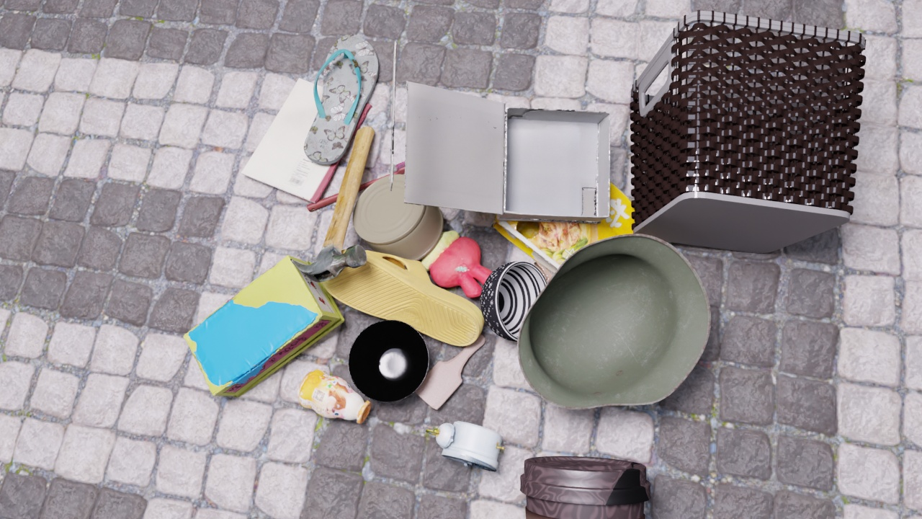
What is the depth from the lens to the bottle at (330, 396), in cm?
100.5
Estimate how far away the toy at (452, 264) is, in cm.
105.0
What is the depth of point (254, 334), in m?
0.987
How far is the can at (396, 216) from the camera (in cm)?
104.9
